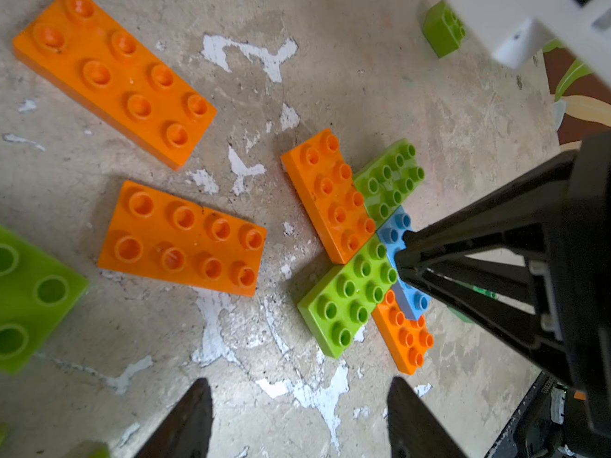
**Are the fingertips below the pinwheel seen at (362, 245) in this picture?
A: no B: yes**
B

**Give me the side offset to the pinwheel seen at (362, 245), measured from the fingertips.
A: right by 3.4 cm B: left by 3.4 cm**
A

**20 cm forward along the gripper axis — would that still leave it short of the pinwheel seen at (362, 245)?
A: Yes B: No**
B

